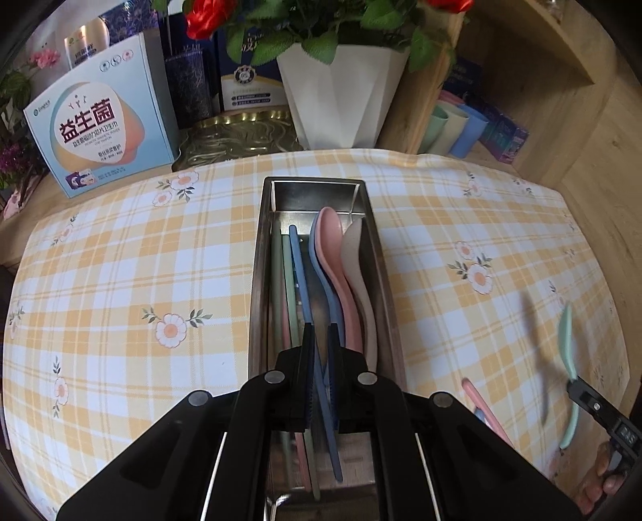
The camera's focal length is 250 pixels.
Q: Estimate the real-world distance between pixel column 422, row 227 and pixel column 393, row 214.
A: From pixel column 422, row 227 to pixel column 393, row 214 it is 3.6 cm.
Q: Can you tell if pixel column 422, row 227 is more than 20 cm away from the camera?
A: Yes
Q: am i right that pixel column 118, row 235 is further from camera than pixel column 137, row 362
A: Yes
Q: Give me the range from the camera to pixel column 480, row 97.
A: The depth of pixel column 480, row 97 is 44.0 cm.
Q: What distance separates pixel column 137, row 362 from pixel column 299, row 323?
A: Straight-line distance, pixel column 137, row 362 to pixel column 299, row 323: 14.6 cm.
